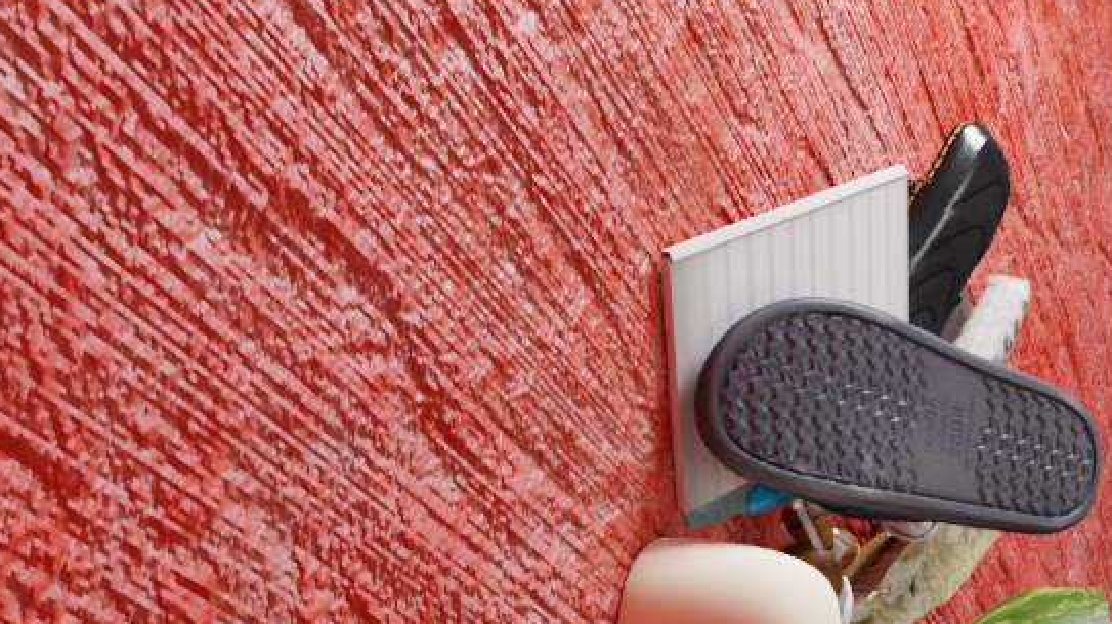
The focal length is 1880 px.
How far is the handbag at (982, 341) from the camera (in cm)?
126.8
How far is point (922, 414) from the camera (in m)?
1.010
